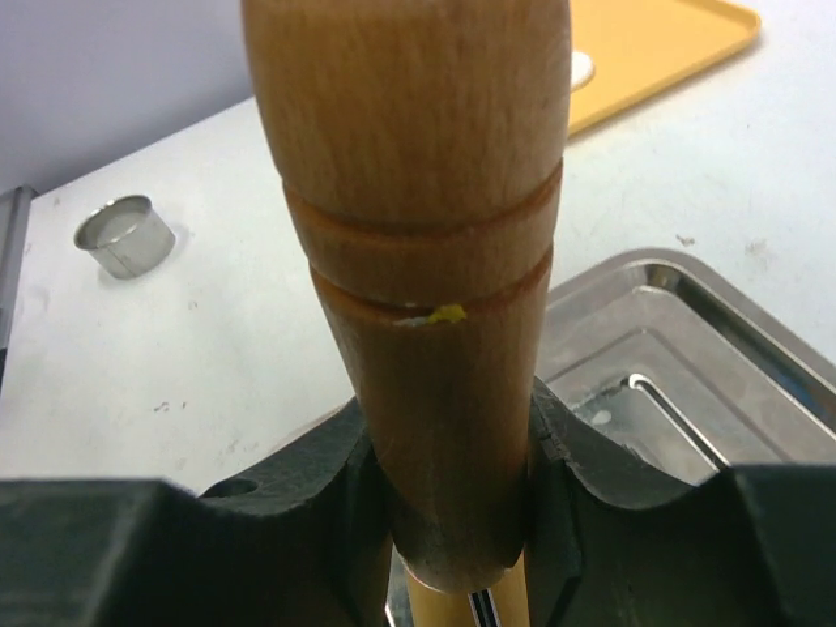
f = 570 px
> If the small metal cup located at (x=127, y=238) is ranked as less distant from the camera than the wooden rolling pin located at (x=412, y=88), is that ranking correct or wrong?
wrong
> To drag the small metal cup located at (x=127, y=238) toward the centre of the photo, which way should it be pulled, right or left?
right
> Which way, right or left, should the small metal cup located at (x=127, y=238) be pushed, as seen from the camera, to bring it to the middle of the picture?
right
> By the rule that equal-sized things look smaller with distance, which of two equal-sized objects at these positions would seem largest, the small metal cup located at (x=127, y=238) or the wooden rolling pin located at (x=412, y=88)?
the wooden rolling pin
